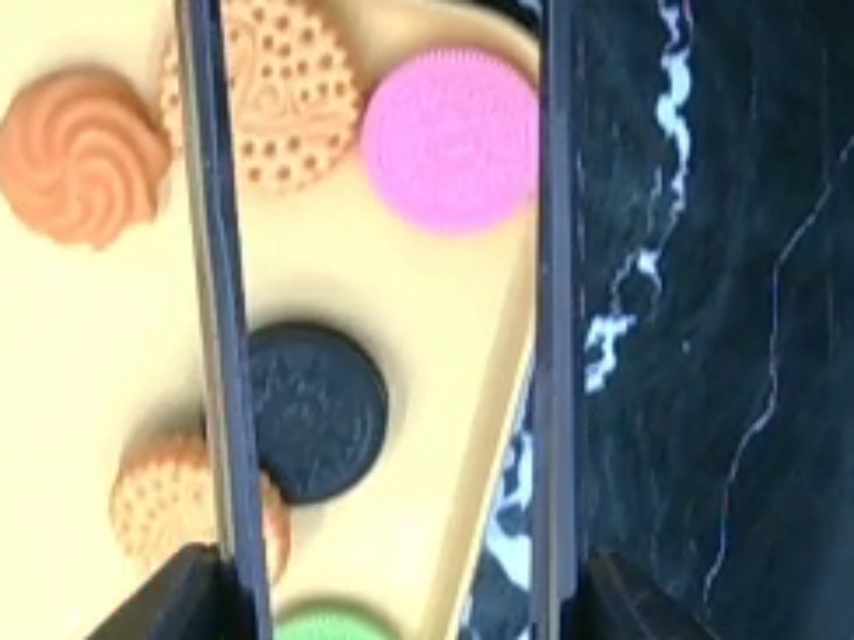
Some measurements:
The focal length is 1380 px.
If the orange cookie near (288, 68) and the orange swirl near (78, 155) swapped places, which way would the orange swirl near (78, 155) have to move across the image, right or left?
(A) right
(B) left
A
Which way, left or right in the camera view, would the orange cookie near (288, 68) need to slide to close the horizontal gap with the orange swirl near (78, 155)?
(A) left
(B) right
A
